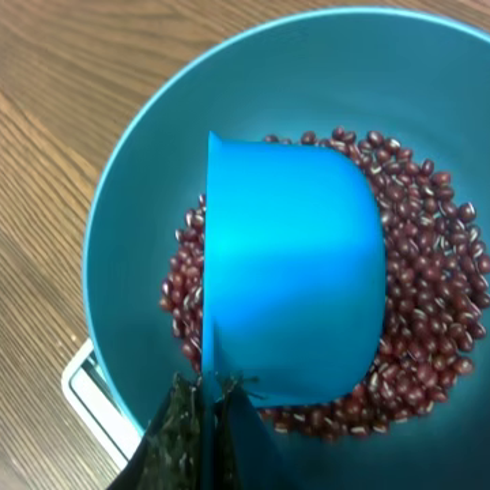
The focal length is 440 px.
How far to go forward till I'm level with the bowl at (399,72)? about 106 millimeters
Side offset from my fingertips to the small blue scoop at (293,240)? right: 18 millimeters
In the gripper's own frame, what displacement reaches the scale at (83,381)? left: 75 millimeters, down: 100 millimeters, forward: 117 millimeters
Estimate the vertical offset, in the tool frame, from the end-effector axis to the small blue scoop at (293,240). up: 28 millimeters
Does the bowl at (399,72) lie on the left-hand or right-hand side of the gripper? right
